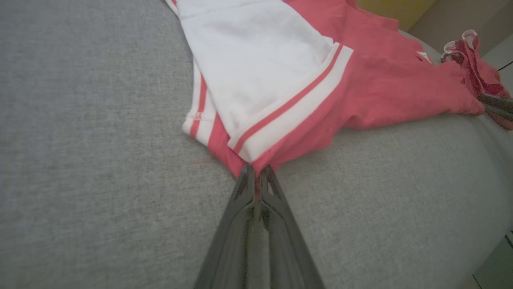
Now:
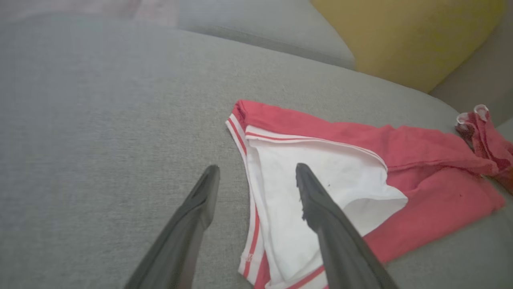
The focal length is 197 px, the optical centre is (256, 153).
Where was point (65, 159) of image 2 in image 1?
out of view
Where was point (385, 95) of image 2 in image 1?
hidden
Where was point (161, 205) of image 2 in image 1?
[77, 147]
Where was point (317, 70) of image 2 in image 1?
out of view
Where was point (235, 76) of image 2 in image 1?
out of view
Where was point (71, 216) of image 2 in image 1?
out of view
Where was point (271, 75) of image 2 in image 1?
out of view
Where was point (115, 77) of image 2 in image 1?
out of view
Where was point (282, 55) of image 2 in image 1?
out of view
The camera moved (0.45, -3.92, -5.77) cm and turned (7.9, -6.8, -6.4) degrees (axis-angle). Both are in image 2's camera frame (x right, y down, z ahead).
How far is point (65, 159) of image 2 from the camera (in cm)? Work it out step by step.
Match in image 1: out of view, so can't triangulate
Estimated depth ≈ 14.8 cm
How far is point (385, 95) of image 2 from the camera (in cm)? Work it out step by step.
Match in image 1: hidden, so can't triangulate
Estimated depth ≈ 39.5 cm
